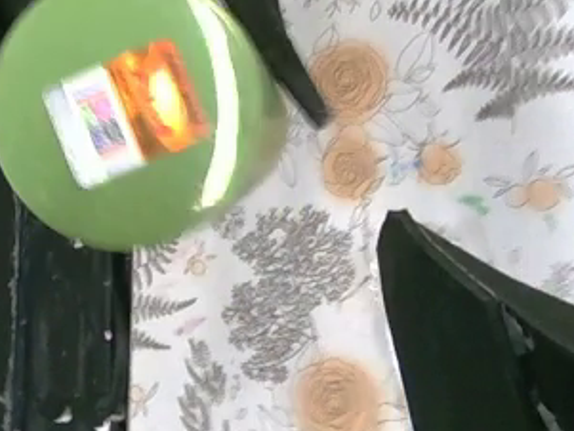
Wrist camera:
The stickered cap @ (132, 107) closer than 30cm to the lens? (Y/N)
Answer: Y
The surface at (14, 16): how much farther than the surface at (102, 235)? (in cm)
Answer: 6.9cm
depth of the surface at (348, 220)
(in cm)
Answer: 35.1cm
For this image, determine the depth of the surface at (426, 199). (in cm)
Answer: 34.0cm
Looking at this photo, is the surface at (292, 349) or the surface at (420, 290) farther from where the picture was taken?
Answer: The surface at (292, 349)
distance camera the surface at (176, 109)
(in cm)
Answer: 12.7cm
